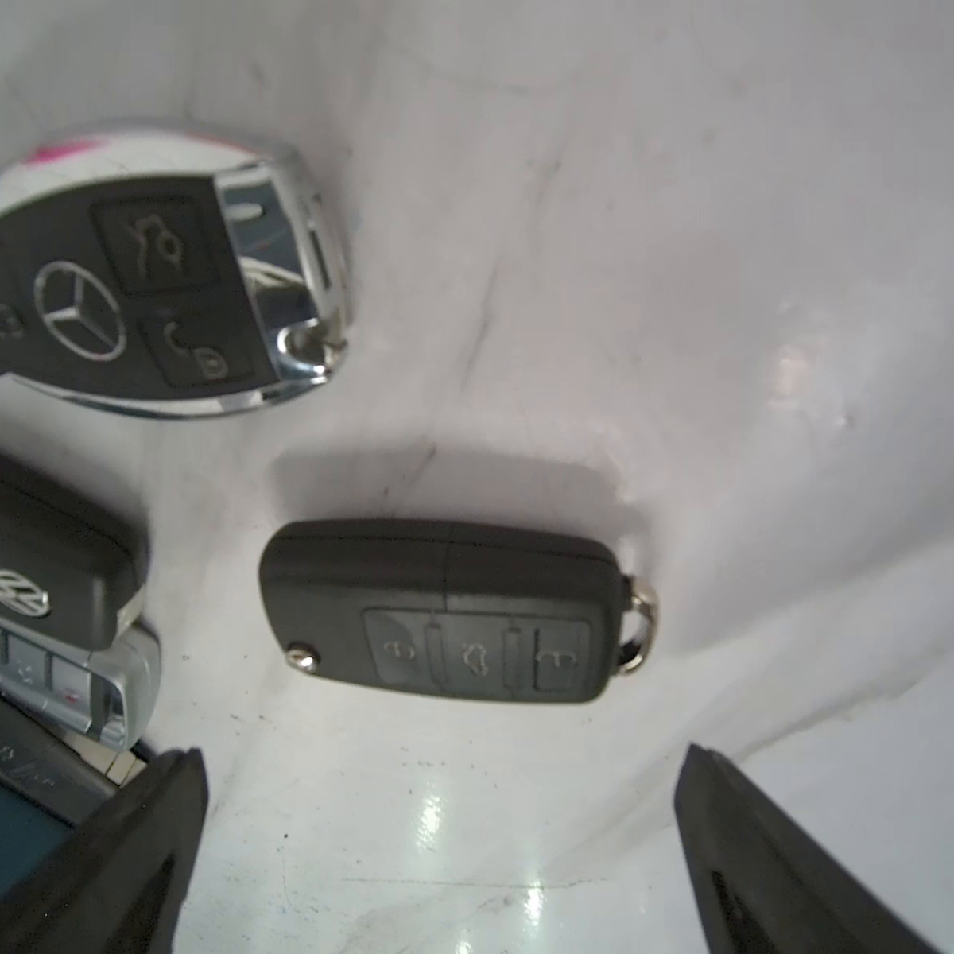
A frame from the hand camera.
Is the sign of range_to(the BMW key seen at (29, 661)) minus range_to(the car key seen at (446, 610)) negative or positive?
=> positive
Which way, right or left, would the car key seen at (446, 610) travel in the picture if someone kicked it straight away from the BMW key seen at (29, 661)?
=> right
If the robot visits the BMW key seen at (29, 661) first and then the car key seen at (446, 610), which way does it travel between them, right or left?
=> right
